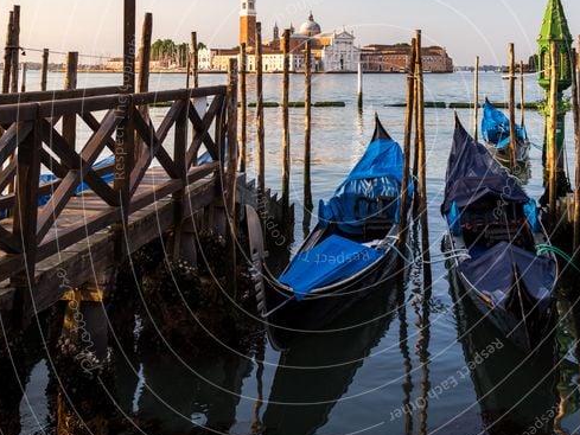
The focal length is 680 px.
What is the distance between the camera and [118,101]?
16.7 feet

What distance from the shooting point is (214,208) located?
8.11 meters

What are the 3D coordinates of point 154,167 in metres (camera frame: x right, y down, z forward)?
(-1.66, -0.63, 8.65)

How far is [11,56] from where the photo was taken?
10.0 meters

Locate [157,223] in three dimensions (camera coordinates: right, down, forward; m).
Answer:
(-1.17, 0.05, 6.20)

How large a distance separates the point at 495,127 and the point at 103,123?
58.7 feet

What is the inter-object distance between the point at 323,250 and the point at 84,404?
3102 mm

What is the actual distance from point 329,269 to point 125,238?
2312 millimetres

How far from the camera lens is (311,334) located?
6893mm

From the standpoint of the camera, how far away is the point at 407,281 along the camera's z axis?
915cm

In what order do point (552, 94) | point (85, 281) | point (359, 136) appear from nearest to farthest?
1. point (85, 281)
2. point (552, 94)
3. point (359, 136)

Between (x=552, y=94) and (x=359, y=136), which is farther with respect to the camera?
(x=359, y=136)

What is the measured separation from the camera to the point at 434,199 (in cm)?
1520

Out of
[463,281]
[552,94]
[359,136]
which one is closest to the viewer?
[463,281]

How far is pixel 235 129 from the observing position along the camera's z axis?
297 inches

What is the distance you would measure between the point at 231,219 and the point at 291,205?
234 inches

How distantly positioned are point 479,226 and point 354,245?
1966 millimetres

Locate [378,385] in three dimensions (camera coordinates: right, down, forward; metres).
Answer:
(0.81, 1.52, 6.23)

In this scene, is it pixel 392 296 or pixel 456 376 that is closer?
pixel 456 376

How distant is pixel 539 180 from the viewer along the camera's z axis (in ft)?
55.5

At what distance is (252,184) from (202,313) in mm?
3220

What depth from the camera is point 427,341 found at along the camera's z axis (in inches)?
283
